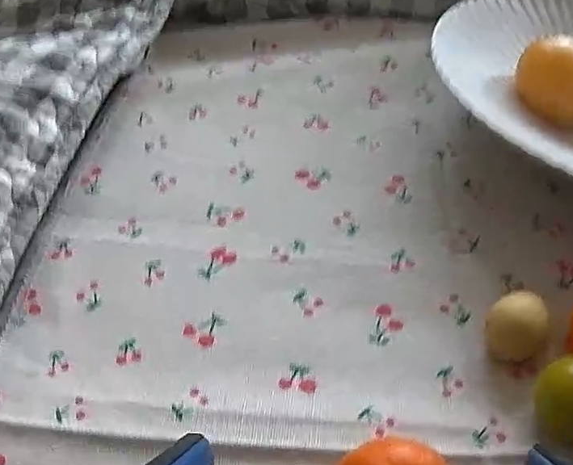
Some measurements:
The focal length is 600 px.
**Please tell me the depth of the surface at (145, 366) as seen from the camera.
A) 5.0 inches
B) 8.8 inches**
B

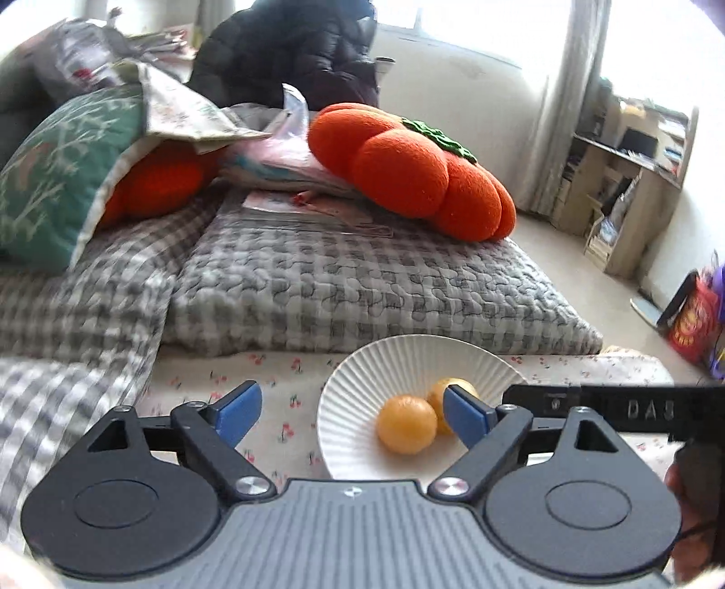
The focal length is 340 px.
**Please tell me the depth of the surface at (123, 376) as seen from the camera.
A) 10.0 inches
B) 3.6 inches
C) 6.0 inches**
A

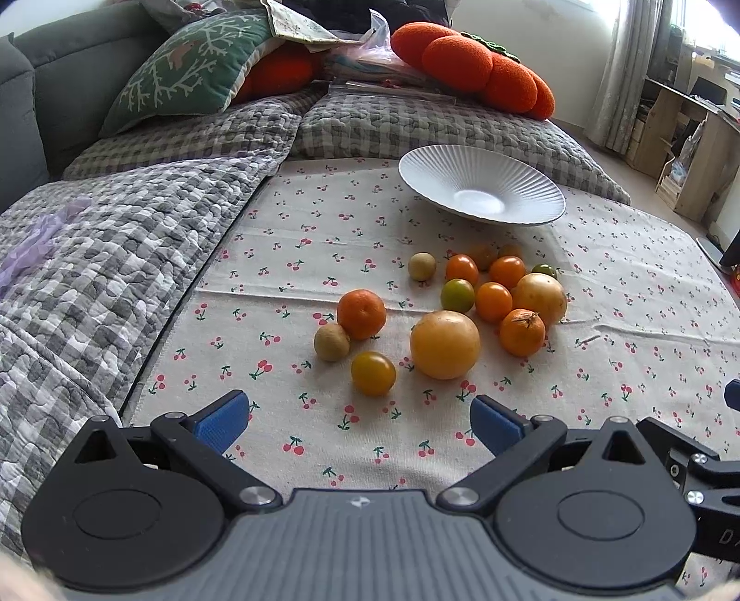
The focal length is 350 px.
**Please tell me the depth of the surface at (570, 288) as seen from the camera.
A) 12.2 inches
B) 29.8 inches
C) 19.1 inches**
A

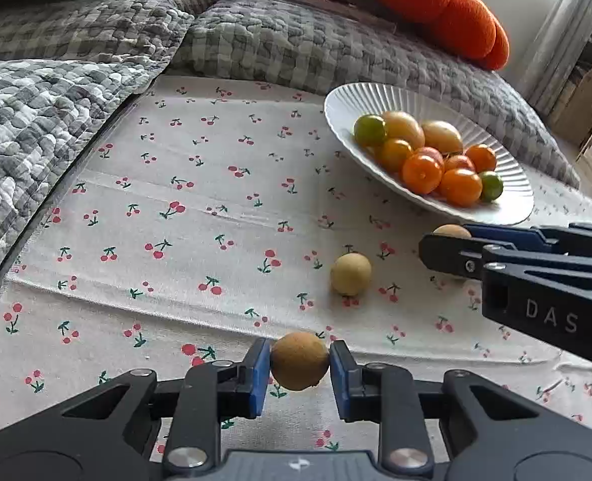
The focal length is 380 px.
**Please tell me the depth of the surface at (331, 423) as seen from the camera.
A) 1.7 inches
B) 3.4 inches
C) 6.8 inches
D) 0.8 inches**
C

